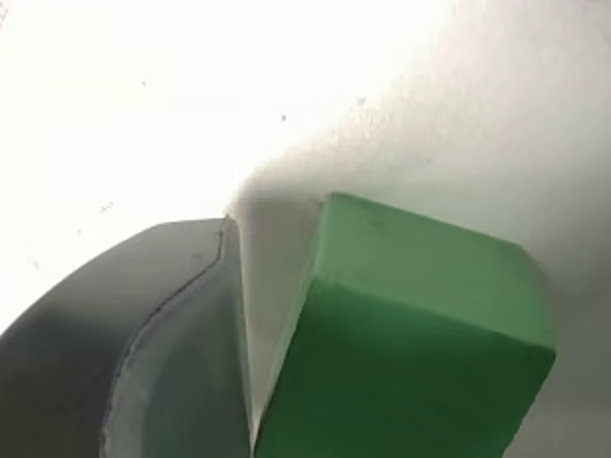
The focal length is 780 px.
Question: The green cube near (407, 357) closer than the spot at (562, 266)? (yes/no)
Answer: yes

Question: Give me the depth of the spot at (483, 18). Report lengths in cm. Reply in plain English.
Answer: The camera sees the spot at (483, 18) at a depth of 14.2 cm.

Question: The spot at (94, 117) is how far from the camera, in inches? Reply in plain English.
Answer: The spot at (94, 117) has a depth from the camera of 6.1 in.

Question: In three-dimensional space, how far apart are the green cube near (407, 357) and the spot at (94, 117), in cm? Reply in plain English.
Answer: distance from the green cube near (407, 357) to the spot at (94, 117) is roughly 8.0 cm

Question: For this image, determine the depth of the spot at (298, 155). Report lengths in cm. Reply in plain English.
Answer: The spot at (298, 155) is at a depth of 15.5 cm.

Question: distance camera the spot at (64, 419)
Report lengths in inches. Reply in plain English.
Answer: The distance from the camera to the spot at (64, 419) is 3.0 in.

